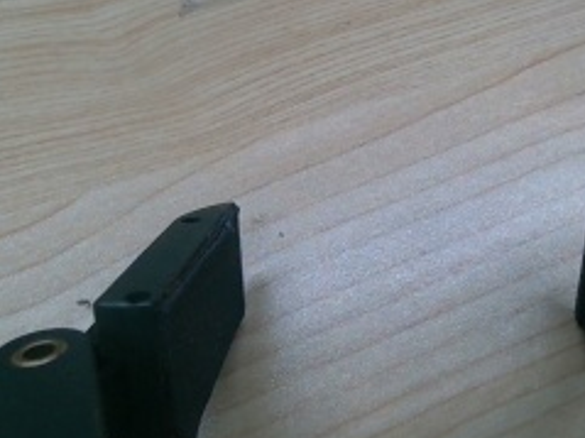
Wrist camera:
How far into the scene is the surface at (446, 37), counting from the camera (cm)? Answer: 14.1 centimetres
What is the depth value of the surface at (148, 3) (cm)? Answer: 15.7 centimetres
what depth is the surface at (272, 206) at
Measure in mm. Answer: 122 millimetres
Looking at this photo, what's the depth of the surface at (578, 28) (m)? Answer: 0.138 metres
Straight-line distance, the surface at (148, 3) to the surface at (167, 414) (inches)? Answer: 5.0 inches
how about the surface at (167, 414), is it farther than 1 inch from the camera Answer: Yes
